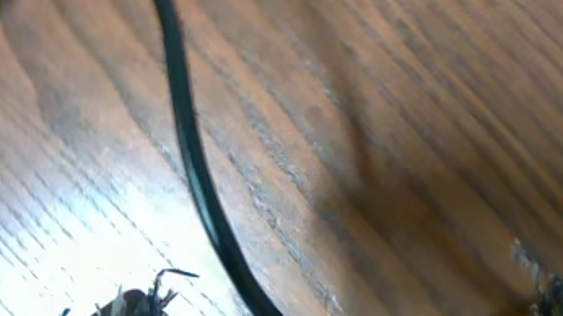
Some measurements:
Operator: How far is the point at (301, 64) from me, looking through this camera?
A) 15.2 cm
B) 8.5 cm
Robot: A)
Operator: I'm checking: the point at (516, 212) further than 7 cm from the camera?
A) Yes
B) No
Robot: A)
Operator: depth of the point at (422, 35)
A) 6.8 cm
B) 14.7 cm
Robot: B)
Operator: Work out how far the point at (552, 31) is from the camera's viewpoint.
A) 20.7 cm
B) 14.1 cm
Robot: B)
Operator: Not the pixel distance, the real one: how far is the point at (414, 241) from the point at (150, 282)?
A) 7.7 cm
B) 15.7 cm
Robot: A)
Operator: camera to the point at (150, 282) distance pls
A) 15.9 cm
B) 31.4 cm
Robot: A)
